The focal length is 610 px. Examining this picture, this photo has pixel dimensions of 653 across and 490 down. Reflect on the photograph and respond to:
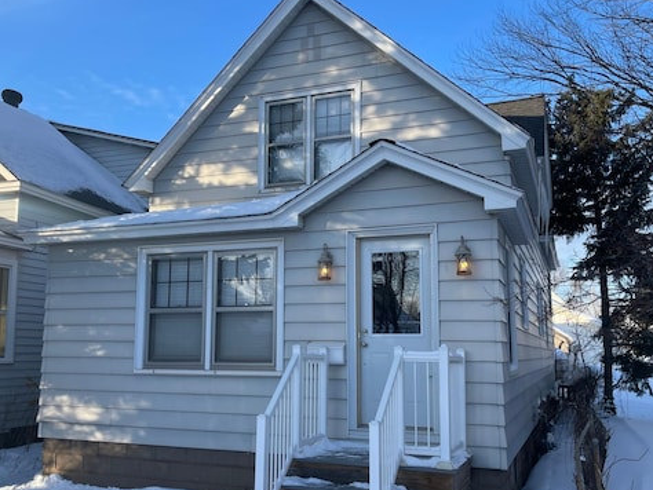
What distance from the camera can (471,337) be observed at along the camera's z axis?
6.21 meters

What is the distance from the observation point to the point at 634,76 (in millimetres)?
13632

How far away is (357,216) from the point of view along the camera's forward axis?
22.3 ft

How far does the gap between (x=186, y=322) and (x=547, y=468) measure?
18.0 ft

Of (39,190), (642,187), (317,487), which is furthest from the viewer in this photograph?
(642,187)

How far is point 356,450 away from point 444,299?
177 cm

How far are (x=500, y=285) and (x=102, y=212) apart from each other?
9.17 m

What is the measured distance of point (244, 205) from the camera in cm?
776

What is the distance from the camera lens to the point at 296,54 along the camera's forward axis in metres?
9.06

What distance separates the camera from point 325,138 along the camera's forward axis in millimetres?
8731

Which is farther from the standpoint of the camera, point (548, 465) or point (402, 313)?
point (548, 465)

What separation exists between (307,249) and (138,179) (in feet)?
12.2

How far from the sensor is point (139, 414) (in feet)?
24.3

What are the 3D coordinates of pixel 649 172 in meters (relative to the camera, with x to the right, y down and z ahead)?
(7.79, -1.74, 15.17)

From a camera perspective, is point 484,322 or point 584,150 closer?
point 484,322

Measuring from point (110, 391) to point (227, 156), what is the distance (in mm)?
3743

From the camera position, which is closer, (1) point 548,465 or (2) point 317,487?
(2) point 317,487

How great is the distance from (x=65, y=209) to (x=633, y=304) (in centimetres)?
1224

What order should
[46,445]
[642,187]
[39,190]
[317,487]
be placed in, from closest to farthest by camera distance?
[317,487] < [46,445] < [39,190] < [642,187]

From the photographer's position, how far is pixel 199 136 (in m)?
9.35

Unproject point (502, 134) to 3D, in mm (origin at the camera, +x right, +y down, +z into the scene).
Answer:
(2155, -1360, 7687)

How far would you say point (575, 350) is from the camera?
16.0 metres

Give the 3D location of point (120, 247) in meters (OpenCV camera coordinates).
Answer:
(-2.64, 0.03, 7.82)
